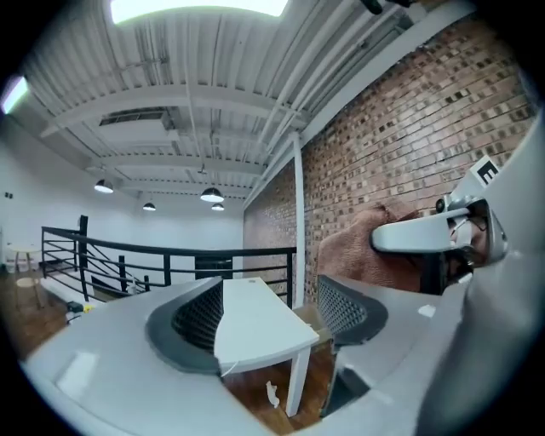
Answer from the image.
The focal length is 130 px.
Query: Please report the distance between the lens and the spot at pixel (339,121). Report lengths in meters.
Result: About 1.055 meters.
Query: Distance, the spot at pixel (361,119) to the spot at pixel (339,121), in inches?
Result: About 11.3 inches apart.
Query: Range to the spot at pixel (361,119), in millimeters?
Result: 817 millimeters or so.
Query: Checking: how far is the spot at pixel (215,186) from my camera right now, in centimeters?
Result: Depth: 464.5 centimeters.
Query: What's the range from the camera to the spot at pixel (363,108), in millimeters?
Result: It's about 778 millimeters away.
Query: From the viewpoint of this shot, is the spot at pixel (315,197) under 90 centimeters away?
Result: no
